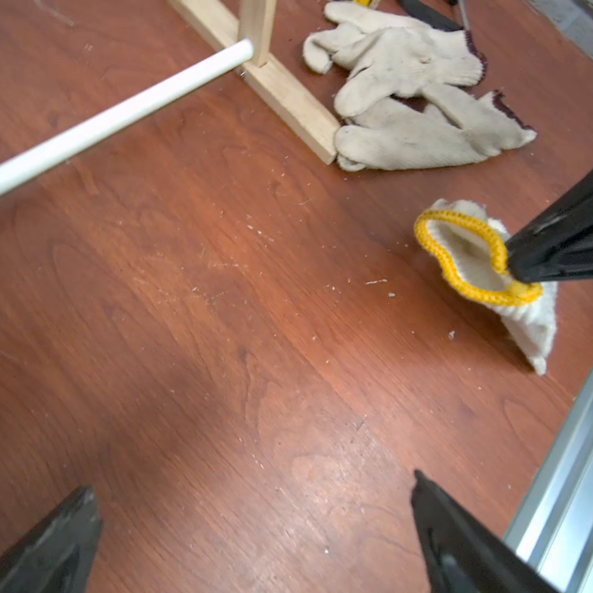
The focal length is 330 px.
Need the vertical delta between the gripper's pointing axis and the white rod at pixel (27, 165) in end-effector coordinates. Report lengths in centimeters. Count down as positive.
-6.7
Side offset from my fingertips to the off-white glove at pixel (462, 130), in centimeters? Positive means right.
18.7
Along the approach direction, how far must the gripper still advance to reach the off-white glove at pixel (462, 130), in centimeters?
27.8
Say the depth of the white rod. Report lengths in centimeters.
21.8
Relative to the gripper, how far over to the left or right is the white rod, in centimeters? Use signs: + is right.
-15.2
